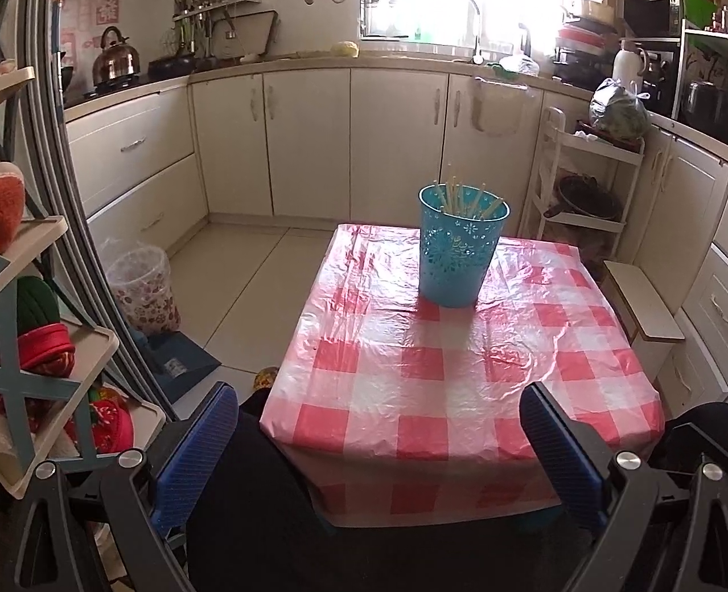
In terms of distance from the camera, does the spot at (159, 333) exceed the spot at (334, 40)?
A. No
B. Yes
=> A
When you look at this photo, can you tell me which of the two, the spot at (347, 228) or the spot at (625, 56), is positioned farther away from the camera that took it?
A. the spot at (625, 56)
B. the spot at (347, 228)
=> A
How much more distant from the viewpoint is the spot at (292, 277) than the spot at (434, 461)?
A. 648 mm
B. 421 mm
C. 273 mm
D. 997 mm
=> D
How far are the spot at (434, 461) and the spot at (292, 277) from each other?
A. 1978 mm
B. 1085 mm
=> B
Distance of the spot at (301, 194) from the lens?
A. 319 mm
B. 536 mm
C. 899 mm
D. 1509 mm
=> D
